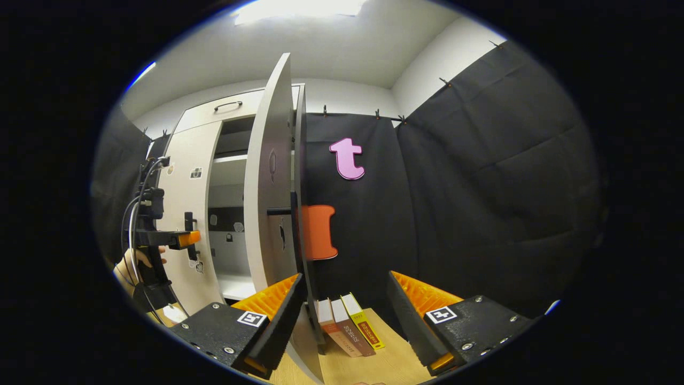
> In this picture, how far from the camera is point (379, 92)? Give it in centimetres. Spell it out.
one hundred ninety-five centimetres
> Point (278, 158) or point (337, 124), which one's closer?
point (278, 158)
> Kindly provide the distance between point (337, 124) and point (410, 149). Give it in centimetres. Spell it out.
fifty-two centimetres
> Do you think point (363, 148) or point (297, 179) is closer to the camera?
point (297, 179)
> Report the depth value at point (400, 304). Give it in centimetres. Spell it out.
ten centimetres
